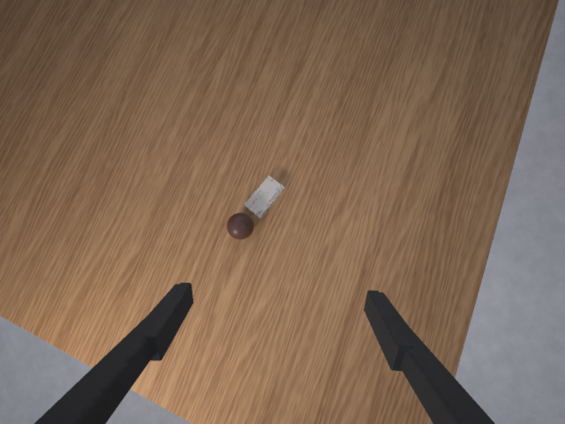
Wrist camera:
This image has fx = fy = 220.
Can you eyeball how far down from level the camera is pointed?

80 deg

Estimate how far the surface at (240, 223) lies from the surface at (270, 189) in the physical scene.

7 centimeters

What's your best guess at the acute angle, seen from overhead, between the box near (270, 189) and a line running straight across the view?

51 deg

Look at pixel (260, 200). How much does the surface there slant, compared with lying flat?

0 deg

